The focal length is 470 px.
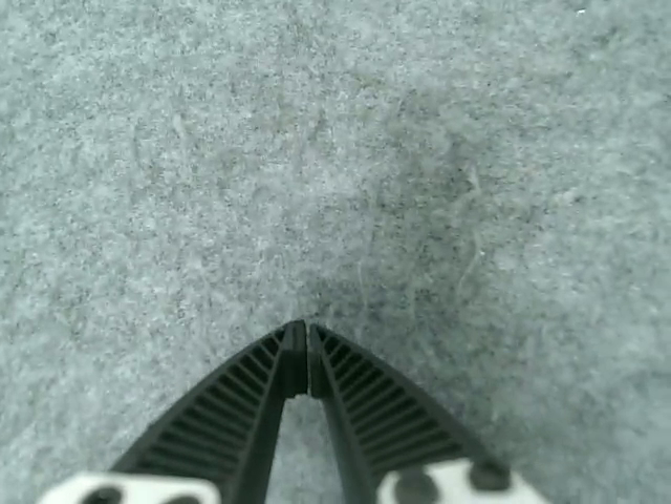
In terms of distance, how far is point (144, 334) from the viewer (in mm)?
161

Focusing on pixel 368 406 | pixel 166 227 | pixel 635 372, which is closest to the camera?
pixel 368 406

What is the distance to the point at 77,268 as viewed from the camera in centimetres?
16.9

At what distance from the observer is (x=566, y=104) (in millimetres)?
177

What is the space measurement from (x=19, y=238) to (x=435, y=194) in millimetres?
152

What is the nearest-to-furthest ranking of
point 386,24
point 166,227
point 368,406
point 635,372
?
point 368,406 < point 635,372 < point 166,227 < point 386,24

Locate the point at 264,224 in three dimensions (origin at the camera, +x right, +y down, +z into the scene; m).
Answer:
(-0.025, -0.010, 0.170)

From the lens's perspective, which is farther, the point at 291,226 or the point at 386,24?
the point at 386,24

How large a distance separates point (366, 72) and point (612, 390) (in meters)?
0.140

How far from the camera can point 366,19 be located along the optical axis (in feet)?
0.633

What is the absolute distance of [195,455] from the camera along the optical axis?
0.081m

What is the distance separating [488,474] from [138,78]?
188 mm

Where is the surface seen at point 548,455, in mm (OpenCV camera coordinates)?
(65, 61, 143)

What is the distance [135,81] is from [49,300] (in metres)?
0.091

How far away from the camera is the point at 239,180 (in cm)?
17.5

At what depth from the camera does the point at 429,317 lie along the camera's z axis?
0.515 ft

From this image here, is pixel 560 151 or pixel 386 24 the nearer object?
pixel 560 151

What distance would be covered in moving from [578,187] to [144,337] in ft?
0.521

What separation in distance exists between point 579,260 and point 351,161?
8.6cm

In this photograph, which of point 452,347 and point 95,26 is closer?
point 452,347

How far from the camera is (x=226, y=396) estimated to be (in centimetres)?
9.9

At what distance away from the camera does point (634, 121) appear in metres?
0.173

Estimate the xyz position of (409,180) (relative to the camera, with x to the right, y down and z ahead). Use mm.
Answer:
(28, -26, 172)
